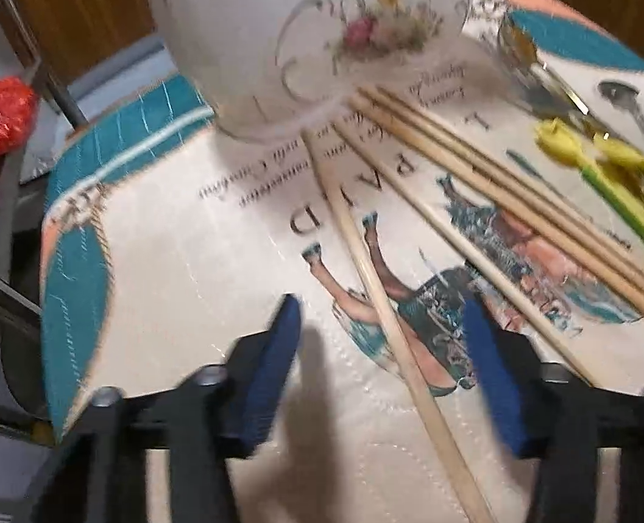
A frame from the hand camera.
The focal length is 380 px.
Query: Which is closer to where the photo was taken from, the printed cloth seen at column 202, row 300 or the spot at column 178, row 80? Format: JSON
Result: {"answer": "printed cloth seen at column 202, row 300"}
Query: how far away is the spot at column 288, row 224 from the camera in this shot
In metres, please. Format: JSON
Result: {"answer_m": 0.159}
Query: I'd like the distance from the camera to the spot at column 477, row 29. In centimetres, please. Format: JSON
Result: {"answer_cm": 20.8}
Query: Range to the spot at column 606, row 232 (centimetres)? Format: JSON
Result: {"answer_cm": 12.7}
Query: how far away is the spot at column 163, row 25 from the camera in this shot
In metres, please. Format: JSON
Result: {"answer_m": 0.125}
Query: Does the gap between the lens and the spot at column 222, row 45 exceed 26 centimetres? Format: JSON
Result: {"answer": false}
